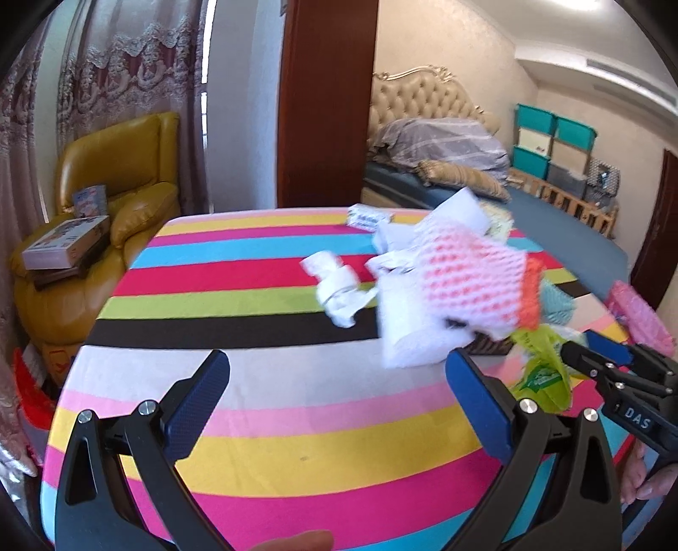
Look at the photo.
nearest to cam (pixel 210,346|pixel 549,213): pixel 210,346
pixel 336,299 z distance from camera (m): 0.253
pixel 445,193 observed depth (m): 1.269
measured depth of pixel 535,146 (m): 2.330
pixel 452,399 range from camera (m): 0.186
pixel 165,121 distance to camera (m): 1.005
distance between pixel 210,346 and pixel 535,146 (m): 3.841
